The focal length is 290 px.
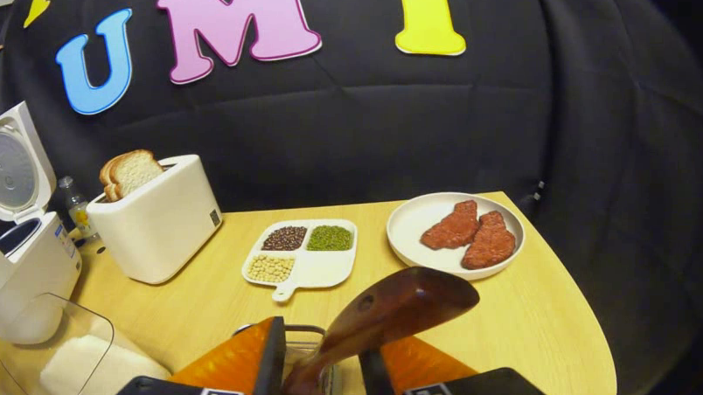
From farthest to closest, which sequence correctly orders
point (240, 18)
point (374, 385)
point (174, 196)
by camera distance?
point (240, 18)
point (174, 196)
point (374, 385)

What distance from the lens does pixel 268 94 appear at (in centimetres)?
53.5

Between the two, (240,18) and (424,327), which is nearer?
(424,327)

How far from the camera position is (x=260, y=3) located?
16.86 inches

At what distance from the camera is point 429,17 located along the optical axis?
45.8cm

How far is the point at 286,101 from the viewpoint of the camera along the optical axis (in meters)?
0.543

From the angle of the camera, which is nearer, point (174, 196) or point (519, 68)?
point (174, 196)

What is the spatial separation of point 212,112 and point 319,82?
9.90 inches

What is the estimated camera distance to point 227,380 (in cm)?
7.3

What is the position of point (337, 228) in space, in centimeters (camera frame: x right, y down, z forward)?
(-2.3, 5.7, 44.8)

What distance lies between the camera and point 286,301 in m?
0.316

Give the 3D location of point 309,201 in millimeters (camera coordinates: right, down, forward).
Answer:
(-100, 11, 659)

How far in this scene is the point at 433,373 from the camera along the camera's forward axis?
0.083m

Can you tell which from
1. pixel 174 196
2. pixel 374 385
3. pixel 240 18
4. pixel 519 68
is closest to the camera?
pixel 374 385

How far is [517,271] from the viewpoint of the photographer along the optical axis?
12.10 inches

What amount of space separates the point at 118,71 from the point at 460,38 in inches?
32.89

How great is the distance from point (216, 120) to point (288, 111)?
172mm

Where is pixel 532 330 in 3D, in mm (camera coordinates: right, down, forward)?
(199, 158, 220)

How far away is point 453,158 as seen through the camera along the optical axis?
2.016 feet

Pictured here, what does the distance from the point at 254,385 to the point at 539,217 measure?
2.762 ft

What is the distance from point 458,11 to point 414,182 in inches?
18.33

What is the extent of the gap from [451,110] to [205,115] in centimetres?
55.1

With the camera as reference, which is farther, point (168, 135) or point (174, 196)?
point (168, 135)
